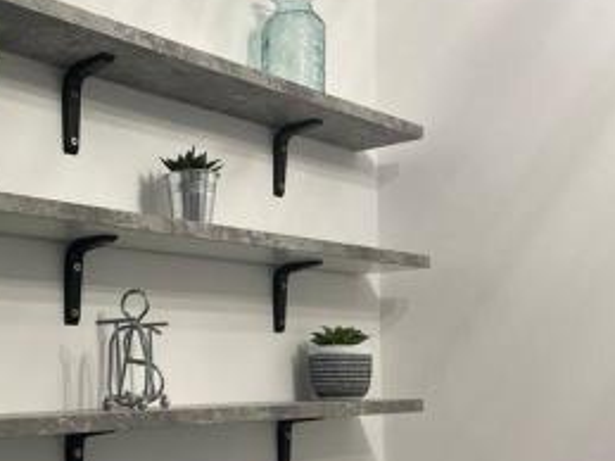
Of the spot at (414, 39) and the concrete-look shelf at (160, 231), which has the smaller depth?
The concrete-look shelf at (160, 231) is nearer.
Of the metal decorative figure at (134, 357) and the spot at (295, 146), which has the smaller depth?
The metal decorative figure at (134, 357) is nearer.
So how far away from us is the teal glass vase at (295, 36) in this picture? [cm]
I'd say 214.8 cm.
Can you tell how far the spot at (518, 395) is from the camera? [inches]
The camera is 86.8 in from the spot at (518, 395).
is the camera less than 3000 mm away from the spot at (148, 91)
Yes.
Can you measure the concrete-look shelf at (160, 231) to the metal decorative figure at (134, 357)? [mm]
Just about 217 mm.
